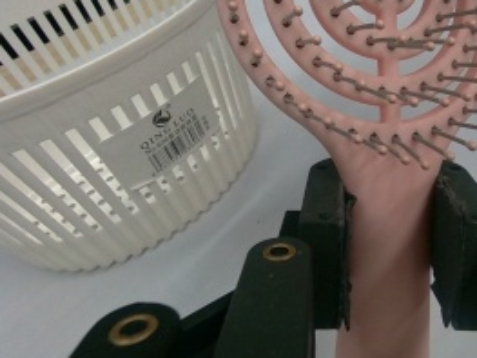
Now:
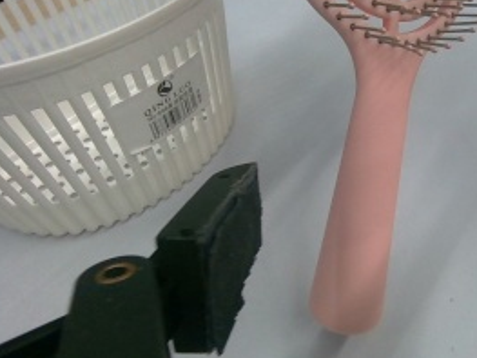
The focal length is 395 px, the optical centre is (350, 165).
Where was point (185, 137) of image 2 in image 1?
[194, 166]
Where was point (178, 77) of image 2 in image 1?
[177, 105]
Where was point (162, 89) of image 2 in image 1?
[158, 120]
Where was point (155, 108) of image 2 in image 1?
[152, 140]
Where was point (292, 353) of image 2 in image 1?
out of view
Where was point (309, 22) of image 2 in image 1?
hidden
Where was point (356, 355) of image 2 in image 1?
out of view
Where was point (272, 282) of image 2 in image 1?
hidden
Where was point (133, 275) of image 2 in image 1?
on the gripper
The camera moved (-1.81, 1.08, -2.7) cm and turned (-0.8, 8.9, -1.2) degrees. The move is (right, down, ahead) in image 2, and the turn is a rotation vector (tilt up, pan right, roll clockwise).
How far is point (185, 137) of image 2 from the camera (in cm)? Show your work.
Match in image 1: (194, 166)
Lens distortion: small
Corrected for the turn = (194, 166) rotated by (0.8, -8.9, 1.2) degrees = (118, 156)
Shift in x = 118 - 185 = -67 px
Pixels from centre = 118 - 350 = -232 px
Depth = (focal length * move right - pixels from centre * move ahead) / shift = (395 * (-1.81) - (-232) * (-2.7)) / (-67) = (-714.95 - 626.4) / (-67) = -1341.35 / (-67) = 20.0 cm
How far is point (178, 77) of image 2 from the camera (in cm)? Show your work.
Match in image 1: (177, 105)
Lens distortion: small
Corrected for the turn = (177, 105) rotated by (0.8, -8.9, 1.2) degrees = (99, 89)
Shift in x = 99 - 178 = -79 px
Pixels from centre = 99 - 350 = -251 px
Depth = (focal length * move right - pixels from centre * move ahead) / shift = (395 * (-1.81) - (-251) * (-2.7)) / (-79) = (-714.95 - 677.7) / (-79) = -1392.65 / (-79) = 17.6 cm
